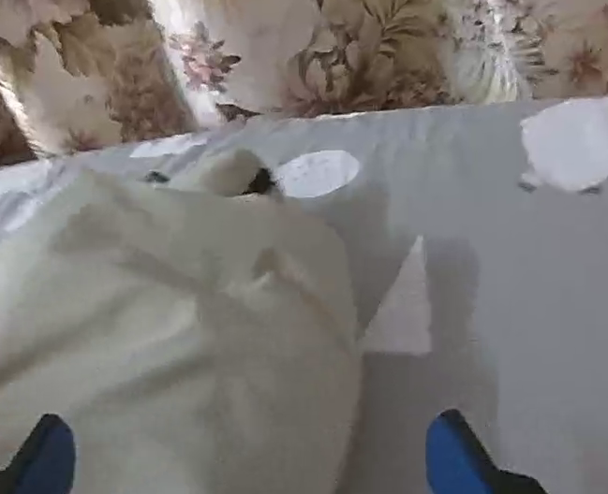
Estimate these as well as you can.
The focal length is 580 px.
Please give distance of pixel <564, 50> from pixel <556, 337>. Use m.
0.279 m
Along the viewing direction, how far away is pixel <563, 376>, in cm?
22.4 cm
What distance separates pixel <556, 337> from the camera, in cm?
24.0 cm
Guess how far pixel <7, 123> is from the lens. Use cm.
63.6 cm
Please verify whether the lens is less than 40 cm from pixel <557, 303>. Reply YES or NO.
YES
